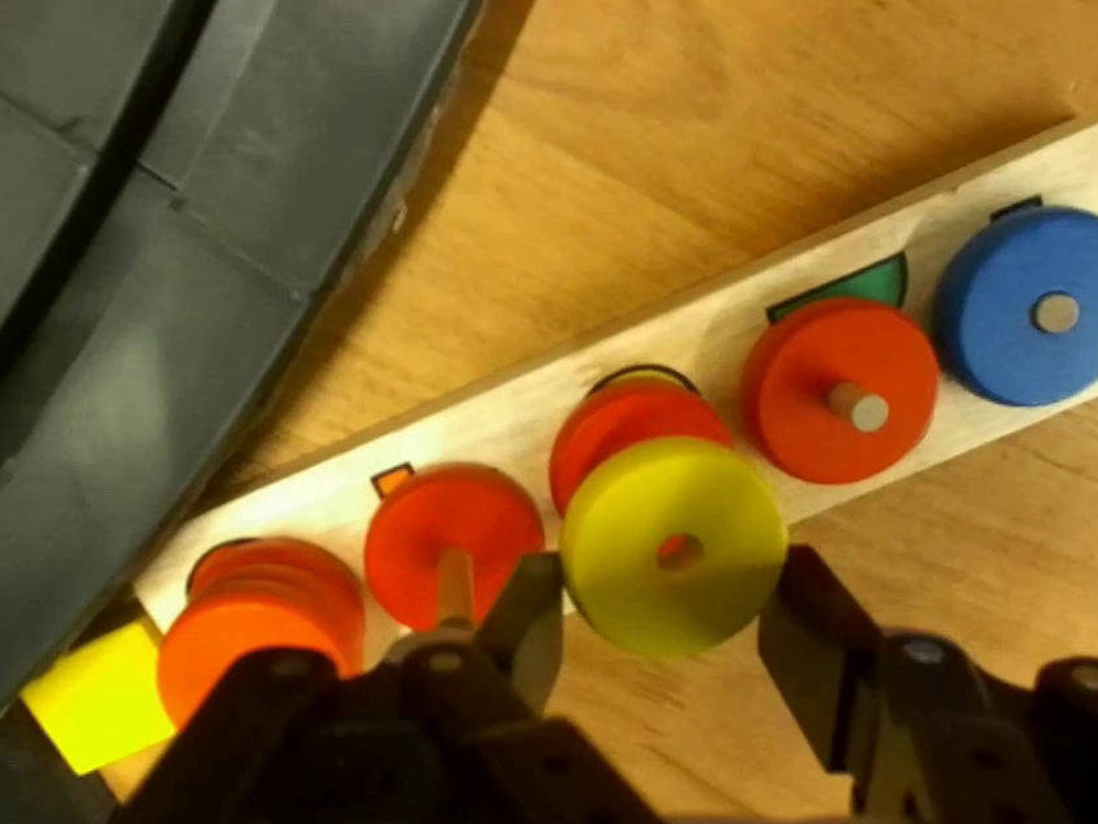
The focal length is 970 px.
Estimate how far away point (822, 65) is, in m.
0.19
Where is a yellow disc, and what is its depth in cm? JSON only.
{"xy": [672, 548], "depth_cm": 15.7}
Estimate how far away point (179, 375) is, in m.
0.15
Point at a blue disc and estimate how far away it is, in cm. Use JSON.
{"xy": [1052, 252], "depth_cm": 17.8}
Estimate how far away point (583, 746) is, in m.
0.10
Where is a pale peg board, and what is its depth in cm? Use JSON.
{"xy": [490, 425], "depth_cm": 19.7}
